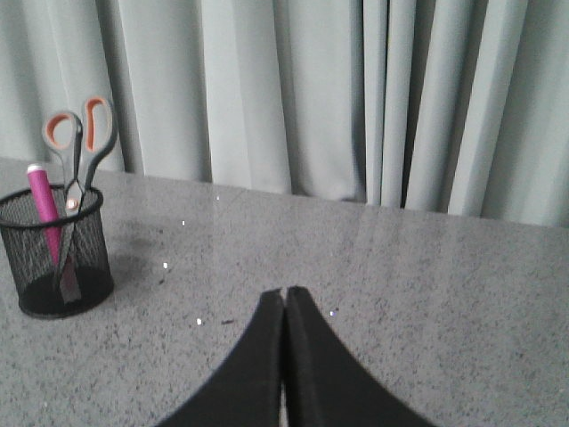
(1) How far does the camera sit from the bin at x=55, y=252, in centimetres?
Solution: 37.8
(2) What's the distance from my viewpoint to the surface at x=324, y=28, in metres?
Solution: 0.586
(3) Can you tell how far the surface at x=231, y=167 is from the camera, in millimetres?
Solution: 676
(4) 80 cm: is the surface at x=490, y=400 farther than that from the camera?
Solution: No
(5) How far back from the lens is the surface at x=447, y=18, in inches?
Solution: 21.4
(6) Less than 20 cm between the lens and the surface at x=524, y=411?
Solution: No
